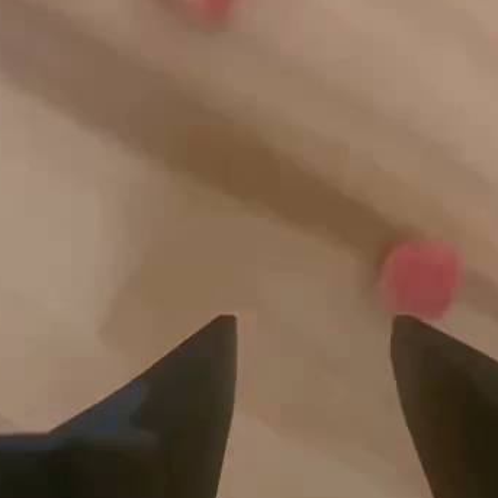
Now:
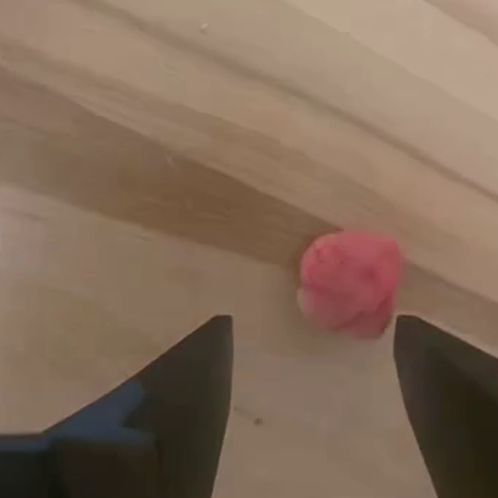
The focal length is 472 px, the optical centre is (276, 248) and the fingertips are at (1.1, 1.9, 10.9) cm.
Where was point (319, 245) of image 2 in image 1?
[396, 255]
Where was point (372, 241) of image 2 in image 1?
[437, 253]
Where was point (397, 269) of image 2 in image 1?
[455, 274]
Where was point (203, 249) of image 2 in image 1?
[309, 239]
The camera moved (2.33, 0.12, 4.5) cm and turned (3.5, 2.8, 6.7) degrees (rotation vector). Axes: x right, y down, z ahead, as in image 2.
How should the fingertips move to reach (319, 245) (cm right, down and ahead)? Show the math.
Same point in image 1: (396, 255)
Lens distortion: small
With the camera's turn undone = (396, 255) rotated by (-3.5, -2.8, -6.7) degrees = (374, 271)
Disparity in x = 374 - 319 = 55 px
Pixels from centre = 374 - 276 = 98 px
Depth = (focal length * move right - pixels from centre * move ahead) / disparity = (472 * 2.33 - 98 * 4.5) / 55 = (1099.76 - 441) / 55 = 658.76 / 55 = 12.0 cm
Right of the camera = (x - centre x) * depth / focal length = (319 - 276) * 12.0 / 472 = 1.1 cm
Down from the camera = (y - centre y) * depth / focal length = (245 - 248) * 12.0 / 472 = -0.1 cm
Offset = (right, down, depth) - fingertips = (1.1, -0.1, 12.0) - (1.1, 1.9, 10.9) = (0.0, -2.0, 1.1) cm
If I closed now, would that point be between the fingertips? no
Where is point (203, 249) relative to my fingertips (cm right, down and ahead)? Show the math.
Same point in image 1: (309, 239)
Lens distortion: small
With the camera's turn undone = (309, 239) rotated by (-3.5, -2.8, -6.7) degrees = (286, 265)
Disparity in x = 286 - 203 = 83 px
Pixels from centre = 286 - 276 = 10 px
Depth = (focal length * move right - pixels from centre * move ahead) / disparity = (472 * 2.33 - 10 * 4.5) / 83 = (1099.76 - 45) / 83 = 1054.76 / 83 = 12.7 cm
Right of the camera = (x - centre x) * depth / focal length = (203 - 276) * 12.7 / 472 = -2.0 cm
Down from the camera = (y - centre y) * depth / focal length = (249 - 248) * 12.7 / 472 = 0.0 cm
Offset = (right, down, depth) - fingertips = (-2.0, 0.0, 12.7) - (1.1, 1.9, 10.9) = (-3.1, -1.9, 1.8) cm
If I closed now, would that point be between the fingertips? no
